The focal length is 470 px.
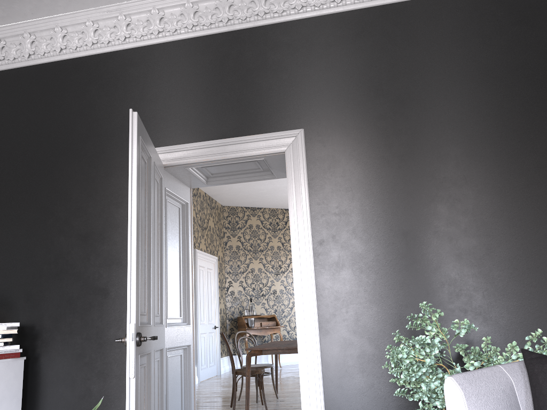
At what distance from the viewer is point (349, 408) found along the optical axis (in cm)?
330

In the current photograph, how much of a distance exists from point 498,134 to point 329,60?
1422mm

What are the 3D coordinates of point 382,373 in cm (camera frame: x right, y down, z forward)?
(76, 111, 330)

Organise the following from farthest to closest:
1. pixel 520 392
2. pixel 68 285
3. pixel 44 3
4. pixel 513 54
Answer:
1. pixel 44 3
2. pixel 68 285
3. pixel 513 54
4. pixel 520 392

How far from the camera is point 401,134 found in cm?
362

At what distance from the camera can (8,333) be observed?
3929 mm

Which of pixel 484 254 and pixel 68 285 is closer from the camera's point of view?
pixel 484 254

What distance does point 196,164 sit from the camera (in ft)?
13.0

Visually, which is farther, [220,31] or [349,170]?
[220,31]

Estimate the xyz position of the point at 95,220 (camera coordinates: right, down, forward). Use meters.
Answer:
(-1.50, 0.05, 3.99)

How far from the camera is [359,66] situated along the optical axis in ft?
12.5

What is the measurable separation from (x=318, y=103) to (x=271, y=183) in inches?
248

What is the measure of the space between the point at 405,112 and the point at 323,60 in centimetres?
80

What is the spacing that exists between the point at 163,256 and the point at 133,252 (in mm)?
1002

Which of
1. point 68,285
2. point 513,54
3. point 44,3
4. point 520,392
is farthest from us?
point 44,3

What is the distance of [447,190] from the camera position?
347 centimetres

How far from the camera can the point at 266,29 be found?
13.3 feet

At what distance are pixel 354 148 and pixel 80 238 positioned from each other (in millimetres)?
2386

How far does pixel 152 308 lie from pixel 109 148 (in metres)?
1.64

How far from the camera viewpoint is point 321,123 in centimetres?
377

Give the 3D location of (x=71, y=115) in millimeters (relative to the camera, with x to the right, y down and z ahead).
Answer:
(-1816, -889, 4255)

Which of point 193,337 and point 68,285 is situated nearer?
point 68,285

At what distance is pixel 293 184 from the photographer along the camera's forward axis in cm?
370
